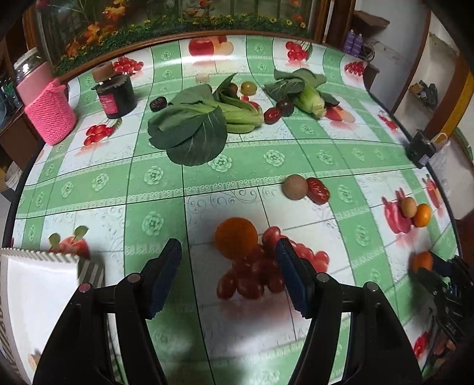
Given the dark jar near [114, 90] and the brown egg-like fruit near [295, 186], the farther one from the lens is the dark jar.
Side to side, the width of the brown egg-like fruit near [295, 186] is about 0.023 m.
